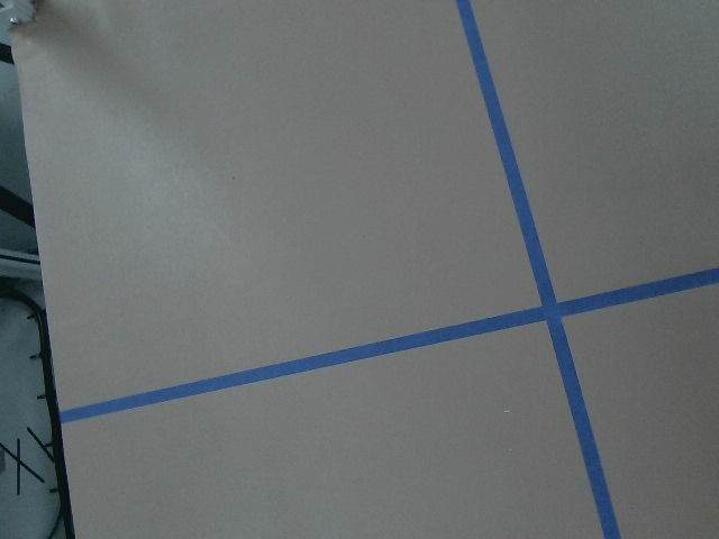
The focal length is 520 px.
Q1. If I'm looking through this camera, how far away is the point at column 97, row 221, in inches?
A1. 17.3

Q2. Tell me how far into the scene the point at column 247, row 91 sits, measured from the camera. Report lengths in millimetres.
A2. 425

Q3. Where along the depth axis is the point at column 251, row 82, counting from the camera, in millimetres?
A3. 425

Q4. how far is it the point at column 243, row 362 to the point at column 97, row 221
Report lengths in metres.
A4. 0.177

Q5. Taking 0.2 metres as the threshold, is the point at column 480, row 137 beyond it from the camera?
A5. Yes

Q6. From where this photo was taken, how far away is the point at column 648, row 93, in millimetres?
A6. 362

